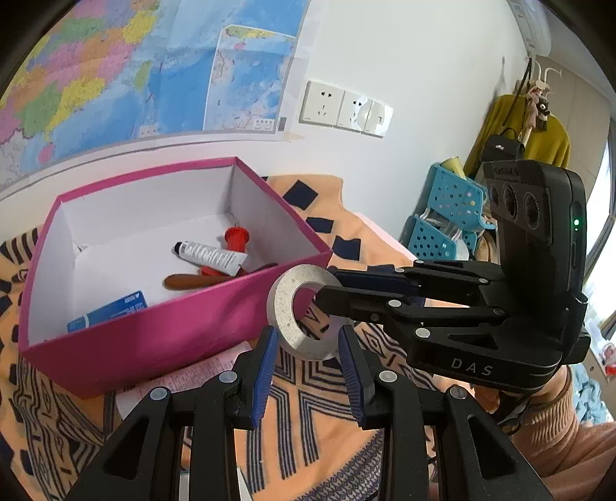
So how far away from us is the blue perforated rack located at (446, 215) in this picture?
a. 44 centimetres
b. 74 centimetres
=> b
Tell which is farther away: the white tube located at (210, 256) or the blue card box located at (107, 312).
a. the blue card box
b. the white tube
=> b
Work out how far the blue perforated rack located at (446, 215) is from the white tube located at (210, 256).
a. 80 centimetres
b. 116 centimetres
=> a
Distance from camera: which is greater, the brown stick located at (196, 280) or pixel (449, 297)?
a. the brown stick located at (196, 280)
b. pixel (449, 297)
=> a
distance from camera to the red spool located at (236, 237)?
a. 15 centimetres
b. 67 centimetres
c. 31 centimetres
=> c
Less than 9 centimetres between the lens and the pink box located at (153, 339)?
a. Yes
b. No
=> b
